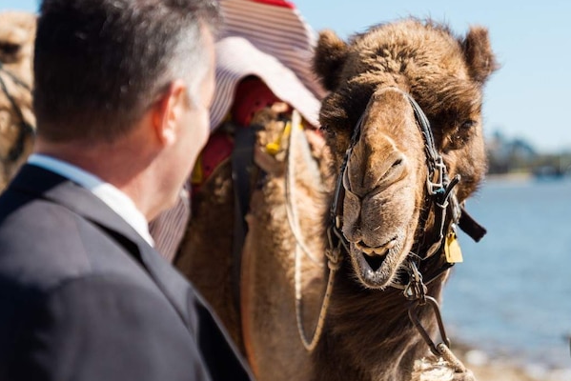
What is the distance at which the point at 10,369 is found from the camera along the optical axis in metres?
1.09

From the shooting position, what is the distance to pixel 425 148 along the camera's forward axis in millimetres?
2525

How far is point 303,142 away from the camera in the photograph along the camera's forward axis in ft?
12.5

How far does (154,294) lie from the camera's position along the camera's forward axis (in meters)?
1.18

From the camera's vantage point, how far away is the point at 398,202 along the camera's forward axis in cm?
230

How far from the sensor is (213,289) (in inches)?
150

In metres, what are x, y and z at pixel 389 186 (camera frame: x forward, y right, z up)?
(2.30, 0.29, 0.01)

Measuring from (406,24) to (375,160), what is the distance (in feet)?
2.85

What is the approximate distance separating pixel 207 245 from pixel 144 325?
109 inches

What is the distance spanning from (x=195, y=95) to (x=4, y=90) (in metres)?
4.03

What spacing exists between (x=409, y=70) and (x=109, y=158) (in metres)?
1.57

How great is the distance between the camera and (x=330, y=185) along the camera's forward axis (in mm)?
3197

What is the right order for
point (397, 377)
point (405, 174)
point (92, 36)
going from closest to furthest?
point (92, 36)
point (405, 174)
point (397, 377)

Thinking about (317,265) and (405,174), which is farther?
(317,265)

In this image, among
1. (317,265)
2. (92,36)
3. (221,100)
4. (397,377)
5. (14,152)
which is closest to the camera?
(92,36)

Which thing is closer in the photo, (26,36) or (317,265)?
(317,265)

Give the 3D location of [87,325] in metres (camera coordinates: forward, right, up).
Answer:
(1.10, -0.27, -0.18)

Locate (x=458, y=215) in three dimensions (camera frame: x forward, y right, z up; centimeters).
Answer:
(268, 57, -8)

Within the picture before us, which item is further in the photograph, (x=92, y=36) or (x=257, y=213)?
(x=257, y=213)

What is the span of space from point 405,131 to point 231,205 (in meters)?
1.63

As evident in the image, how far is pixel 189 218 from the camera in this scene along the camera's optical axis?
397 cm

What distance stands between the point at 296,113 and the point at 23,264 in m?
2.76

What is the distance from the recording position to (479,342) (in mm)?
15096
